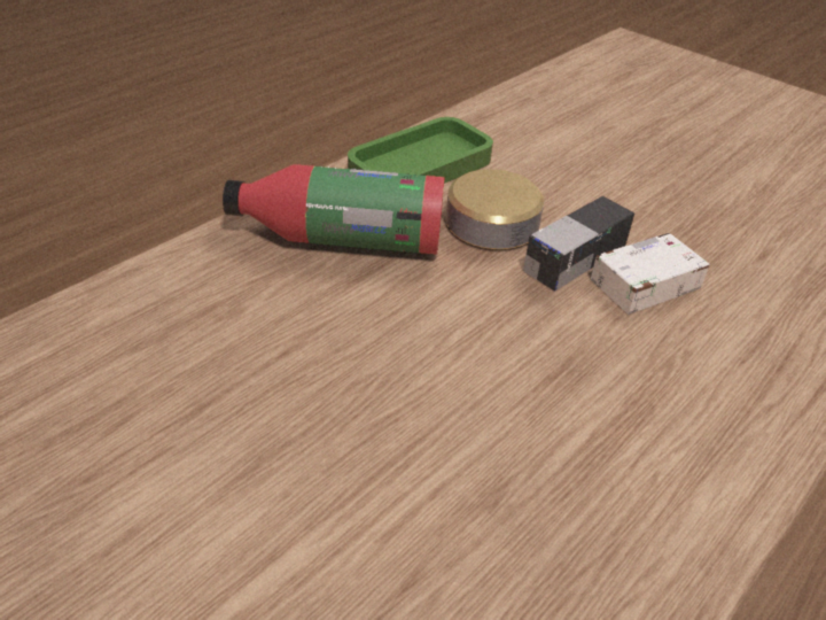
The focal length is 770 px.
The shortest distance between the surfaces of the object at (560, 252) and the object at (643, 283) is 0.4 inches.
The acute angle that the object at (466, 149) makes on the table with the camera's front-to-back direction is 48°.
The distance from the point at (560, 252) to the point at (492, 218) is 2.8 inches.
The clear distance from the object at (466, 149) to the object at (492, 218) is 1.4 inches.
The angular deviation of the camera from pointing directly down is 49°.
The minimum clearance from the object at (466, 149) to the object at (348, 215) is 1.3 inches.
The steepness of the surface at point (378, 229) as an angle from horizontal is 84°.
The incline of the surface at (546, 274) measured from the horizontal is 90°.
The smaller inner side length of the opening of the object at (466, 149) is 2.5 inches.
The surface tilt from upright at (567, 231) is 90°.
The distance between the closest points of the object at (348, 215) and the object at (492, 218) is 0.2 inches.
